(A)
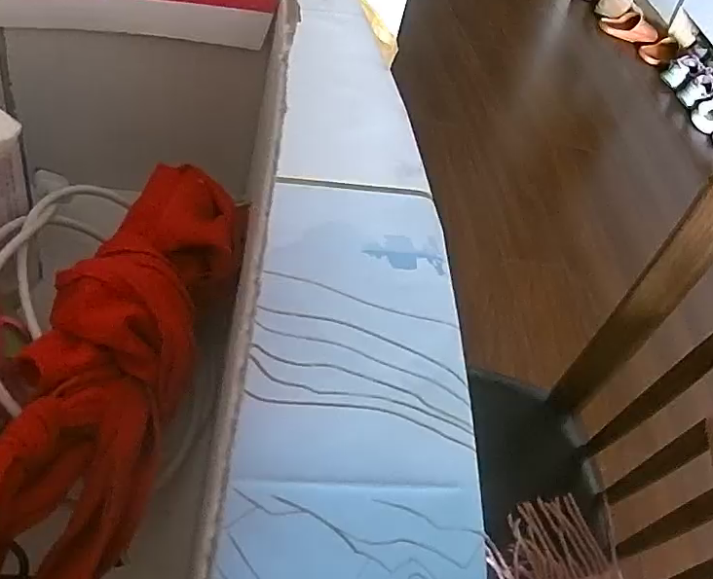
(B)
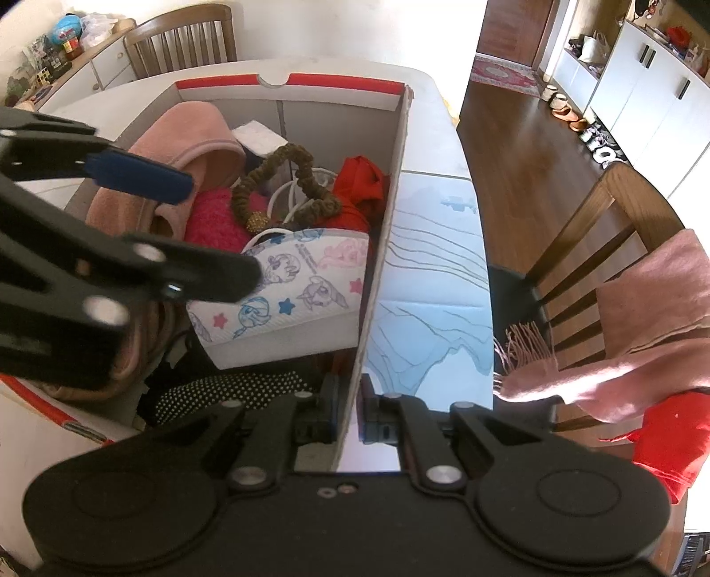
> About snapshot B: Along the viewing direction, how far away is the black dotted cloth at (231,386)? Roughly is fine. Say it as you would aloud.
one hundred seventy-three millimetres
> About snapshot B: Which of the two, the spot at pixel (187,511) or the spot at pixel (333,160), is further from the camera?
the spot at pixel (333,160)
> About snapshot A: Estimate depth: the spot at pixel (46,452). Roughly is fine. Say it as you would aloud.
one hundred forty-five millimetres
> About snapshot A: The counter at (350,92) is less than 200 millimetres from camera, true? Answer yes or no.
no
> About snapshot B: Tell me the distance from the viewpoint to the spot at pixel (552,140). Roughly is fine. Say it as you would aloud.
one thousand five hundred thirty-nine millimetres
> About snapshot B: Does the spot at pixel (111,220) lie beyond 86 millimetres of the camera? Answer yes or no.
yes
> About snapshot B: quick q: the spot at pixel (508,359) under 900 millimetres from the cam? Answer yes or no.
yes
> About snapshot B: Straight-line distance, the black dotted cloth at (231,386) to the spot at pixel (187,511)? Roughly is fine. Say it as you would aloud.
one hundred thirty-eight millimetres
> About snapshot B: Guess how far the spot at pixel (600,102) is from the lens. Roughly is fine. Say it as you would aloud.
one thousand three hundred ninety-five millimetres
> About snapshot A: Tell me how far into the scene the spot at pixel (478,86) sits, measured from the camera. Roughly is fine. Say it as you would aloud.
one thousand seven hundred eighty-five millimetres
